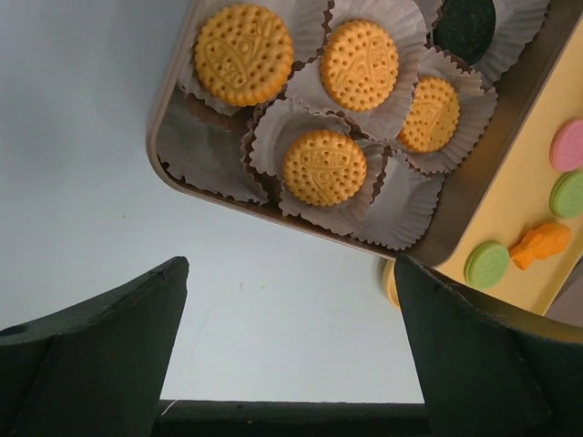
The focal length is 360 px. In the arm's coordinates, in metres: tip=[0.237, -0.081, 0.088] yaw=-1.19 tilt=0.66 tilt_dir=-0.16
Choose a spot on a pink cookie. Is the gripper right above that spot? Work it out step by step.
Pink cookie: at (567, 143)
Spot straight below the gripper: (243, 210)
Offset right in the picture ≈ 0.279 m
Offset up in the picture ≈ 0.029 m
Picture right, in the arm's axes = (cos(yaw), sin(yaw)) = (cos(-1.19), sin(-1.19)) = (0.372, -0.928)
Picture up, in the arm's axes = (-sin(yaw), cos(yaw)) = (0.928, 0.372)
Move = offset right × picture right + offset up × picture up = 0.279 × (0.372, -0.928) + 0.029 × (0.928, 0.372) = (0.131, -0.248) m
New position = tip + move = (0.237, -0.081) + (0.131, -0.248) = (0.368, -0.329) m
Distance to move = √(0.131² + (-0.248)²) = 0.280 m
Lined up (within 0.02 m)? 0.280 ≥ 0.02, so no
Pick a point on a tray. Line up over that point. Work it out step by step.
Tray: at (466, 187)
Spot straight below the gripper: (243, 210)
Offset right in the picture ≈ 0.134 m
Offset up in the picture ≈ 0.012 m
Picture right, in the arm's axes = (cos(yaw), sin(yaw)) = (cos(-1.19), sin(-1.19)) = (0.372, -0.928)
Picture up, in the arm's axes = (-sin(yaw), cos(yaw)) = (0.928, 0.372)
Move = offset right × picture right + offset up × picture up = 0.134 × (0.372, -0.928) + 0.012 × (0.928, 0.372) = (0.061, -0.120) m
New position = tip + move = (0.237, -0.081) + (0.061, -0.120) = (0.298, -0.201) m
Distance to move = √(0.061² + (-0.120)²) = 0.135 m
Lined up before moving (within 0.02 m)? 0.135 ≥ 0.02, so no
